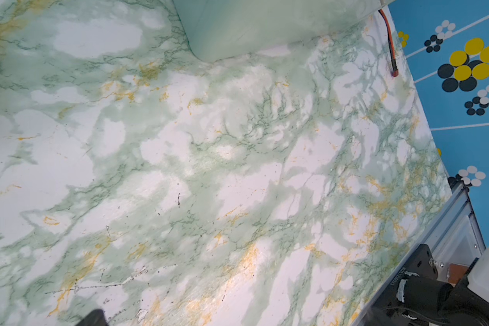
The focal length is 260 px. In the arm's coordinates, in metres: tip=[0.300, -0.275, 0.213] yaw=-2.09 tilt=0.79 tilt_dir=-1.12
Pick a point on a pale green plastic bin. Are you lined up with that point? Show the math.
Pale green plastic bin: at (252, 2)
Where the gripper would land if it went straight down: (135, 257)
Gap right in the picture ≈ 0.063 m
Gap up in the picture ≈ 0.201 m
Picture right, in the arm's axes = (cos(yaw), sin(yaw)) = (cos(-2.09), sin(-2.09)) = (-0.496, -0.868)
Picture up, in the arm's axes = (-sin(yaw), cos(yaw)) = (0.868, -0.496)
Move = gap right × picture right + gap up × picture up = 0.063 × (-0.496, -0.868) + 0.201 × (0.868, -0.496) = (0.143, -0.154) m
New position = tip + move = (0.300, -0.275) + (0.143, -0.154) = (0.443, -0.429) m
Distance to move = √(0.143² + (-0.154)²) = 0.210 m
Lined up (within 0.02 m)? 0.210 ≥ 0.02, so no
